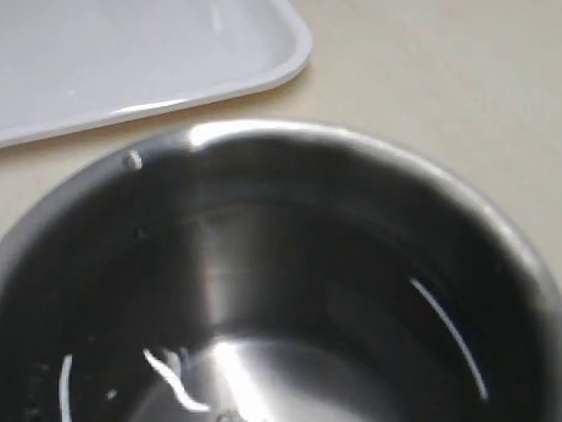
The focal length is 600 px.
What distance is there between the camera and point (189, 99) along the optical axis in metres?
0.215

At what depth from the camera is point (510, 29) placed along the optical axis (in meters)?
0.267

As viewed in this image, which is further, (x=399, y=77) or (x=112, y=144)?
(x=399, y=77)

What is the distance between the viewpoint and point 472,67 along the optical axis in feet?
0.808

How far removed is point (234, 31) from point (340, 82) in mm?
56

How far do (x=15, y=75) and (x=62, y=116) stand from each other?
3.7 centimetres

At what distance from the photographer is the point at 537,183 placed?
20.1 centimetres

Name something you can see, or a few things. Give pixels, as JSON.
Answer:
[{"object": "cup", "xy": [251, 187]}]

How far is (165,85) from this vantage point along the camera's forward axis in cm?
23.3

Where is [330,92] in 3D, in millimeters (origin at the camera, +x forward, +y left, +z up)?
(233, -19, 46)

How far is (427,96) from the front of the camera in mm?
232

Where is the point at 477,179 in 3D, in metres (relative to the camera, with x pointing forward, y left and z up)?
(0.202, -0.063, 0.010)

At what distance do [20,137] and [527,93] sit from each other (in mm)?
185

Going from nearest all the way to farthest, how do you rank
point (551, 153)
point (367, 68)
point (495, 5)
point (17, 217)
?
point (17, 217) < point (551, 153) < point (367, 68) < point (495, 5)

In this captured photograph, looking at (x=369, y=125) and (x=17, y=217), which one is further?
(x=369, y=125)

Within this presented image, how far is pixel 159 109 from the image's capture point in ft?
0.697

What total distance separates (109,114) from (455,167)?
120mm

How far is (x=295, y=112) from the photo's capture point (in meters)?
0.224
